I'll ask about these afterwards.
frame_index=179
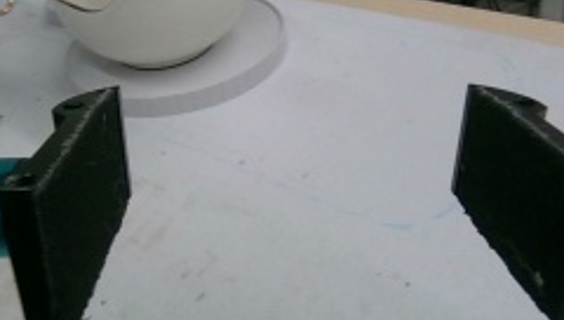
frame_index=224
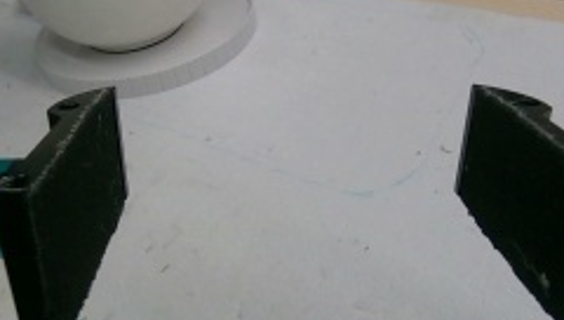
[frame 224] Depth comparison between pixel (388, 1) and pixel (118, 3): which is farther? Pixel (388, 1)
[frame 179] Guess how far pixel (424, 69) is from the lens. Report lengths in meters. Around 0.345 m
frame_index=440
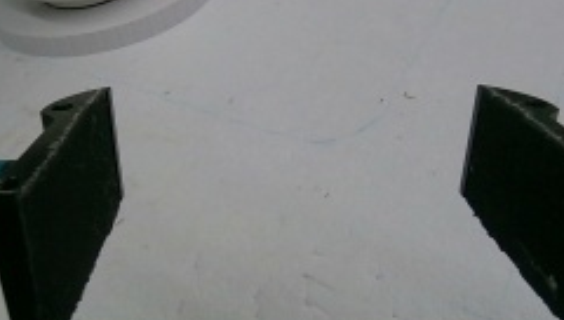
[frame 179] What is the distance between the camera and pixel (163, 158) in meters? Around 0.297 m
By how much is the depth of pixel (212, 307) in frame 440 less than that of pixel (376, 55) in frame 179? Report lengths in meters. 0.178 m
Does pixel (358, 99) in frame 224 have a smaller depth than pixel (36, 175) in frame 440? No
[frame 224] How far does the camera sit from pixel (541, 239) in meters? Around 0.091 m
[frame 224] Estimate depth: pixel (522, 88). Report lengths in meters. Around 0.297 m
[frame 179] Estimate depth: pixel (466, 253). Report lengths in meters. Around 0.232 m
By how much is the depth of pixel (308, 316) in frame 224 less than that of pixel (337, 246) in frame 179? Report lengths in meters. 0.037 m
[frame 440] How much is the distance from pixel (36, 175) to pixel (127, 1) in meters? Around 0.283 m
